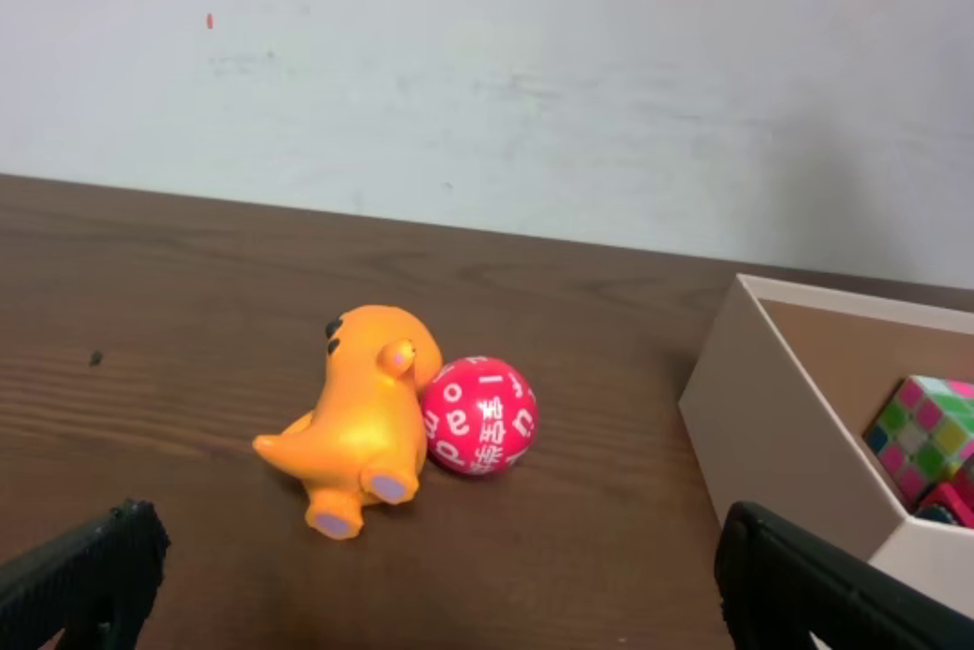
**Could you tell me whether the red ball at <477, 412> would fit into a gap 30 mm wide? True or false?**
False

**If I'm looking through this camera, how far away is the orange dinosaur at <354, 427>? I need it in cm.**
26 cm

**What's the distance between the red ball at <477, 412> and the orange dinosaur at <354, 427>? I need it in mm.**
66 mm

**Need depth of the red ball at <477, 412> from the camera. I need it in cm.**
29 cm

